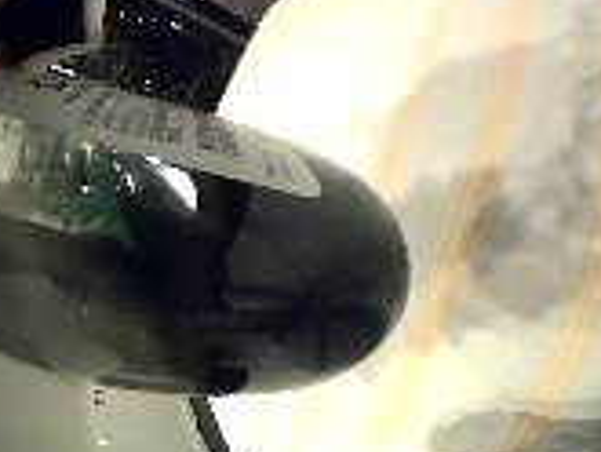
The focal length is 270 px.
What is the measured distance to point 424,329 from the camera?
5.10 inches

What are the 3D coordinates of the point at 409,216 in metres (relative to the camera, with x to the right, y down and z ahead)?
(0.064, -0.005, 0.154)

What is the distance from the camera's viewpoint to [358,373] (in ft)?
0.534

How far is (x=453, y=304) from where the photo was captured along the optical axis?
0.118 metres

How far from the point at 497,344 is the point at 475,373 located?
0.059 feet

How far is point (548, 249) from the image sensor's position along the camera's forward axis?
0.273 ft

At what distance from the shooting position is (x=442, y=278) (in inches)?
4.98

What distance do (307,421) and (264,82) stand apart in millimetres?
571

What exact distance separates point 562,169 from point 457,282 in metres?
0.074

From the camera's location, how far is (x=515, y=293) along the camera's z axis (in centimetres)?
9.3

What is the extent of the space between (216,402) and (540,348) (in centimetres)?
42.4

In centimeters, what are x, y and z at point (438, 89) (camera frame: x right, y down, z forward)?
(8.9, -9.2, 15.3)

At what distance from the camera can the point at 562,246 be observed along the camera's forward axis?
78mm

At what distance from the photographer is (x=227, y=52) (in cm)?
273.1

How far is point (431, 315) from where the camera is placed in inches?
5.02

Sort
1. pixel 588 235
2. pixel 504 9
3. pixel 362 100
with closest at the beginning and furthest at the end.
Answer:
pixel 588 235, pixel 504 9, pixel 362 100

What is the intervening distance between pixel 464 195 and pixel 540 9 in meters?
0.136

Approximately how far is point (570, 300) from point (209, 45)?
3.416 m

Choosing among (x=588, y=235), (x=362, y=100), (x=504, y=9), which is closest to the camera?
(x=588, y=235)

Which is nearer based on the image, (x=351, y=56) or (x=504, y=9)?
(x=504, y=9)

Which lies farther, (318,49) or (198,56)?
(198,56)

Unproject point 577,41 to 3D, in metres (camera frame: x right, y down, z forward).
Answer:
(0.138, -0.097, 0.073)

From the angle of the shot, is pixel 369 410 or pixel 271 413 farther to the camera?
pixel 271 413
